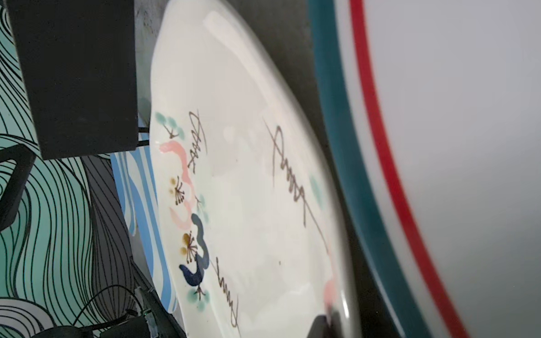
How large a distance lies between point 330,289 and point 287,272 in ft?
0.140

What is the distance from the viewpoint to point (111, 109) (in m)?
0.222

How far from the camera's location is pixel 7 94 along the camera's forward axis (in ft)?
2.255

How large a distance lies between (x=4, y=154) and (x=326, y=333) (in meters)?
0.346

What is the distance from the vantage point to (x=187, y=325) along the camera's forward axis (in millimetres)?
218

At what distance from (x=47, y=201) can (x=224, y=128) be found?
0.691 meters

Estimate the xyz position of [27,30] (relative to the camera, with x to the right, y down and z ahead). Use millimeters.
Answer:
(-119, -67, 187)

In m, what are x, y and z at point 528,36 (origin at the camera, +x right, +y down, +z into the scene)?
(0.037, -0.018, 0.037)

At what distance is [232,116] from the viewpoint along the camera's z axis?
0.134m

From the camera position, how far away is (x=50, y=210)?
28.02 inches

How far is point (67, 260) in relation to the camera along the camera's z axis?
0.723 meters

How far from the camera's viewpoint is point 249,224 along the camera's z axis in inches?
5.74

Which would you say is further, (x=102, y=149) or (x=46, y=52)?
(x=102, y=149)

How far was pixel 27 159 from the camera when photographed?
13.08 inches

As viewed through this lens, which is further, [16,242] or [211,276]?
[16,242]

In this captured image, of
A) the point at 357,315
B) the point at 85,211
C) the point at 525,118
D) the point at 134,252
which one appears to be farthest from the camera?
the point at 85,211

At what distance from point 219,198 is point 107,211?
0.656m

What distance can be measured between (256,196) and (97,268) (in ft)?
2.363

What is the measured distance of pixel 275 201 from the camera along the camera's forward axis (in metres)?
0.119

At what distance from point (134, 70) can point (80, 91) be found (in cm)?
3.0

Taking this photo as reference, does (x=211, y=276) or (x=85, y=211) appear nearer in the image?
(x=211, y=276)

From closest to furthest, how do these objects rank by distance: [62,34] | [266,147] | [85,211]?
[266,147]
[62,34]
[85,211]

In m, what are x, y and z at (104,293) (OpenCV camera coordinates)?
(-0.329, 0.240, 0.749)
